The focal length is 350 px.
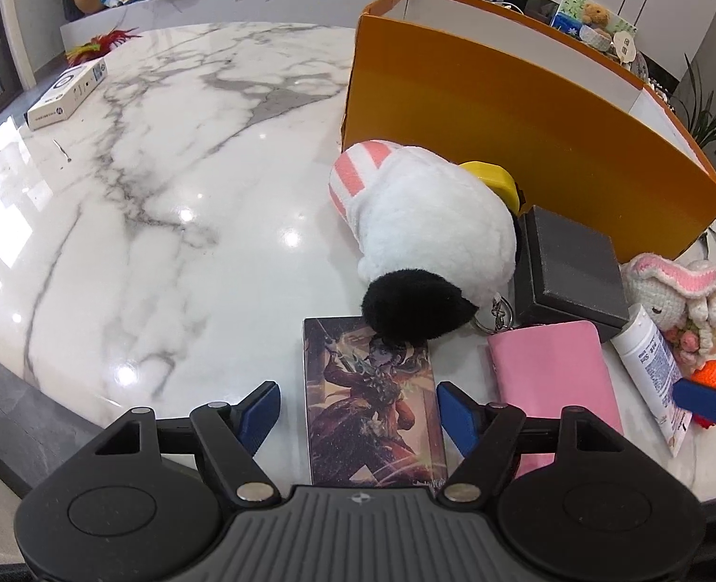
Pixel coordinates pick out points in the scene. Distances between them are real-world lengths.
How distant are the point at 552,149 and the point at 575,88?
0.047 meters

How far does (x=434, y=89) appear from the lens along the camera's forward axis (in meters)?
0.181

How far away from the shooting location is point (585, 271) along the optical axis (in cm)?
18.4

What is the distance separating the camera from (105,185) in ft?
0.727

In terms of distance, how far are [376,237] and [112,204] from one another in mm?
205

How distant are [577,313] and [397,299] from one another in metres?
0.119

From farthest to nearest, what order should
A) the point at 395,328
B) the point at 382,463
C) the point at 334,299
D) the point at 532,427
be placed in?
the point at 334,299
the point at 395,328
the point at 382,463
the point at 532,427

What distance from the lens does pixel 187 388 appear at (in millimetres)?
157

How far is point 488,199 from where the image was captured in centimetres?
15.0

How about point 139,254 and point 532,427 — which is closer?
point 532,427

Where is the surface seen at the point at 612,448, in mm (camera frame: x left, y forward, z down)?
(-64, 65, 39)

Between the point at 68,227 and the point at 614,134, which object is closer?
the point at 614,134

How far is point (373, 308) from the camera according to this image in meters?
0.139

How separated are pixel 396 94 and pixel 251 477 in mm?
208

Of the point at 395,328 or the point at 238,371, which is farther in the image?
the point at 238,371

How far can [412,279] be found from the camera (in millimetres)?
134

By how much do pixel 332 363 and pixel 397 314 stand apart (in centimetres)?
3.4

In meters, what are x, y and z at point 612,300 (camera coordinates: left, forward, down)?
(-0.156, 0.176, 0.004)

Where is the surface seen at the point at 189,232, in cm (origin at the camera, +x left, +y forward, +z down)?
(10.7, 20.5, -3.8)

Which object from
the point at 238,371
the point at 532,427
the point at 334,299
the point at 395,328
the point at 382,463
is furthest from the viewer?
the point at 334,299

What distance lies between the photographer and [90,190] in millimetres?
218

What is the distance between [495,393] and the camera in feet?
0.576

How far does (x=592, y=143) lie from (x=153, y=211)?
29.2 cm
